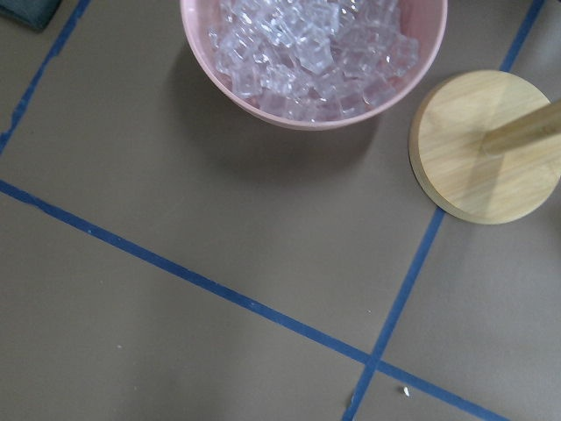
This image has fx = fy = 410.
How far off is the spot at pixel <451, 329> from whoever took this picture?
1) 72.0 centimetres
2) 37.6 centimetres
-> 2
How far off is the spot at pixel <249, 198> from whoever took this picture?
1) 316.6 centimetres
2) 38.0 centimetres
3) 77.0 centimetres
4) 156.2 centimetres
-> 2
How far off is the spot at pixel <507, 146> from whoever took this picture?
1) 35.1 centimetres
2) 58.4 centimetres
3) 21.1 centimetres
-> 1
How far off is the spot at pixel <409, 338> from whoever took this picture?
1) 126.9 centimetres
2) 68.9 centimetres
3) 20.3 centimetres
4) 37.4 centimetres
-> 4
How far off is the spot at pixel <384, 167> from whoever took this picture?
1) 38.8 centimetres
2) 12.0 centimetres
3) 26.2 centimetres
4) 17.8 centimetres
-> 1
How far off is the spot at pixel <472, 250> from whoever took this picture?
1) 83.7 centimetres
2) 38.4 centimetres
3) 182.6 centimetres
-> 2
